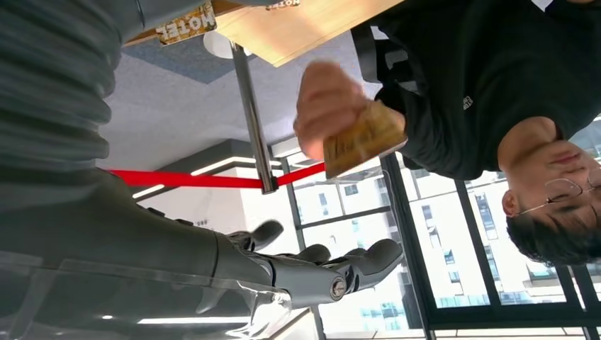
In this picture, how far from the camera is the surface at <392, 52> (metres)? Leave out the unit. 0.749
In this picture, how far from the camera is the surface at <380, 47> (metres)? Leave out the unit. 0.759
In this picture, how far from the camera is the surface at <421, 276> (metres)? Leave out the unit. 3.186
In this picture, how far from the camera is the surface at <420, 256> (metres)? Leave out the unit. 3.242
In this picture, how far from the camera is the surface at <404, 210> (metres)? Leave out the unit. 3.277
